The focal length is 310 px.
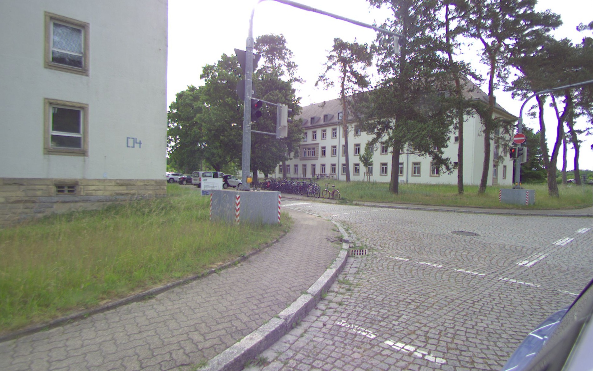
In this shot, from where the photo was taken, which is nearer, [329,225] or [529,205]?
[329,225]

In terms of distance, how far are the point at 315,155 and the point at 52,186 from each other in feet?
178

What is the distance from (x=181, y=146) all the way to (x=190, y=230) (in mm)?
53555

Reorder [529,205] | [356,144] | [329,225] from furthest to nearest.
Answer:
1. [356,144]
2. [529,205]
3. [329,225]

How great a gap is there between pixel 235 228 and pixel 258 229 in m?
0.97

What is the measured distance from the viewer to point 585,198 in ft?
71.4

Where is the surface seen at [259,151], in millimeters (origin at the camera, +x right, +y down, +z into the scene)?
(-3697, -3278, 34464)

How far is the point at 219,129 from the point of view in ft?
90.4

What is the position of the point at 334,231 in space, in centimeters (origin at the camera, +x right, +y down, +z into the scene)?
(115, 132, 844)

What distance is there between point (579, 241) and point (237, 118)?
27.4 metres

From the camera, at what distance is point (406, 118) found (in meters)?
20.6

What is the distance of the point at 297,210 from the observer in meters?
14.1

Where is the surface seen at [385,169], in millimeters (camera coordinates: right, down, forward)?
(16461, -2129, 53975)

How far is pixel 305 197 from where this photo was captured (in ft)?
73.3

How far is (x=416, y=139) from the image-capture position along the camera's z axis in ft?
55.3

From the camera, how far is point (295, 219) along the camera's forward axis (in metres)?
10.2

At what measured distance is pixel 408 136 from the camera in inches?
660

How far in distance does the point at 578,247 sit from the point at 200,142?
46.6m

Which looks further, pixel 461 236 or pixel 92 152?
pixel 92 152

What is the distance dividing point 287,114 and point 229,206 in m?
3.71

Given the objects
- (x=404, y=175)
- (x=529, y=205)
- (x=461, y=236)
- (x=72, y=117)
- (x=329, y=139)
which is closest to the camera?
(x=461, y=236)

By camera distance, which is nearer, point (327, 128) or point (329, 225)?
point (329, 225)

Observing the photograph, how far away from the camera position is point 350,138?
57.8 metres
